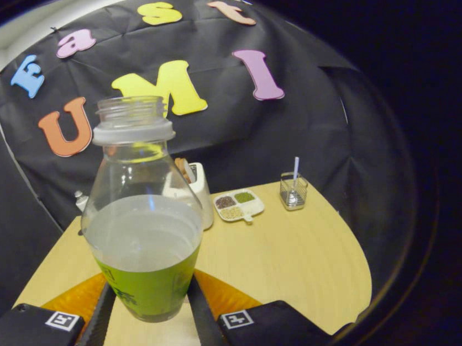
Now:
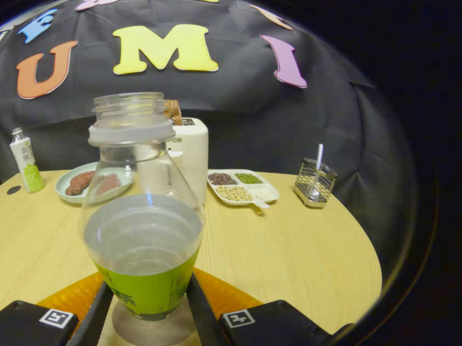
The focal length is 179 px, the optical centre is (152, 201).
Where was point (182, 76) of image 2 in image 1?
[181, 120]
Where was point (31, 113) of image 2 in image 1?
[74, 169]
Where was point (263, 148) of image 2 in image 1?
[258, 163]
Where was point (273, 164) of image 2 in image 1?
[270, 173]
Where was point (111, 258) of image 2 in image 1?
moved
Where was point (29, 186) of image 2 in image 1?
hidden
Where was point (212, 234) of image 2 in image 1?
[218, 241]
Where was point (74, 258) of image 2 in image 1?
hidden
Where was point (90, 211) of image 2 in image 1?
moved
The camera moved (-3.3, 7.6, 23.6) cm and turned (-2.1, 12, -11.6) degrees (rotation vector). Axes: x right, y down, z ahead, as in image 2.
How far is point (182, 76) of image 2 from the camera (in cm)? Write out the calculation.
In image 1: (181, 120)
Lens distortion: too large to triangulate
Depth by eye ≈ 40.1 cm
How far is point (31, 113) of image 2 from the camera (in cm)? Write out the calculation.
In image 1: (74, 169)
Lens distortion: too large to triangulate
Depth by eye ≈ 48.4 cm
